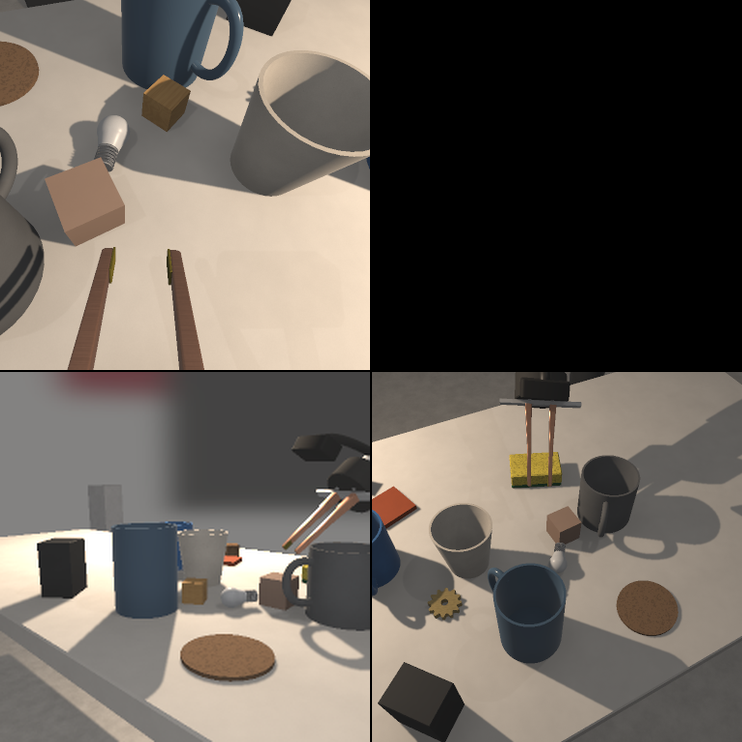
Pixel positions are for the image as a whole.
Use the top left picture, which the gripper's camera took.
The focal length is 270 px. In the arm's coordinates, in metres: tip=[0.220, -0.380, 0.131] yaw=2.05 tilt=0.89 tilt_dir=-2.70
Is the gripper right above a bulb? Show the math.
Bulb: at (111, 138)
Going straight down, the gripper lands at: (136, 272)
Error right in the picture ≈ -0.026 m
Error up in the picture ≈ 0.096 m
Picture right, in the arm's axes = (cos(yaw), sin(yaw)) = (cos(2.05), sin(2.05)) = (-0.461, 0.887)
Picture up, in the arm's axes = (-sin(yaw), cos(yaw)) = (-0.887, -0.461)
Move = error right × picture right + error up × picture up = -0.026 × (-0.461, 0.887) + 0.096 × (-0.887, -0.461) = (-0.073, -0.067) m
Target = tip + move = (0.220, -0.380) + (-0.073, -0.067) = (0.147, -0.447) m
Length of the move = √((-0.073)² + (-0.067)²) = 0.099 m
Lined up (within 0.02 m)? 0.099 ≥ 0.02, so no
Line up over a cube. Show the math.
Cube: at (86, 201)
Going straight down, the gripper lands at: (136, 272)
Error right in the picture ≈ -0.035 m
Error up in the picture ≈ 0.036 m
Picture right, in the arm's axes = (cos(yaw), sin(yaw)) = (cos(2.05), sin(2.05)) = (-0.461, 0.887)
Picture up, in the arm's axes = (-sin(yaw), cos(yaw)) = (-0.887, -0.461)
Move = error right × picture right + error up × picture up = -0.035 × (-0.461, 0.887) + 0.036 × (-0.887, -0.461) = (-0.016, -0.048) m
Target = tip + move = (0.220, -0.380) + (-0.016, -0.048) = (0.204, -0.428) m
Length of the move = √((-0.016)² + (-0.048)²) = 0.051 m
Lined up to begin with (within 0.02 m)? 0.051 ≥ 0.02, so no
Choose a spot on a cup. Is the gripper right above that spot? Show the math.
Cup: at (315, 113)
Going straight down, the gripper lands at: (136, 272)
Error right in the picture ≈ 0.133 m
Error up in the picture ≈ 0.117 m
Picture right, in the arm's axes = (cos(yaw), sin(yaw)) = (cos(2.05), sin(2.05)) = (-0.461, 0.887)
Picture up, in the arm's axes = (-sin(yaw), cos(yaw)) = (-0.887, -0.461)
Move = error right × picture right + error up × picture up = 0.133 × (-0.461, 0.887) + 0.117 × (-0.887, -0.461) = (-0.165, 0.064) m
Target = tip + move = (0.220, -0.380) + (-0.165, 0.064) = (0.055, -0.316) m
Length of the move = √((-0.165)² + 0.064²) = 0.177 m
Lined up (within 0.02 m)? 0.177 ≥ 0.02, so no
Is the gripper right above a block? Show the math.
Block: at (165, 103)
Going straight down, the gripper lands at: (136, 272)
Error right in the picture ≈ 0.016 m
Error up in the picture ≈ 0.130 m
Picture right, in the arm's axes = (cos(yaw), sin(yaw)) = (cos(2.05), sin(2.05)) = (-0.461, 0.887)
Picture up, in the arm's axes = (-sin(yaw), cos(yaw)) = (-0.887, -0.461)
Move = error right × picture right + error up × picture up = 0.016 × (-0.461, 0.887) + 0.130 × (-0.887, -0.461) = (-0.123, -0.046) m
Target = tip + move = (0.220, -0.380) + (-0.123, -0.046) = (0.097, -0.426) m
Length of the move = √((-0.123)² + (-0.046)²) = 0.131 m
Lined up (within 0.02 m)? 0.131 ≥ 0.02, so no
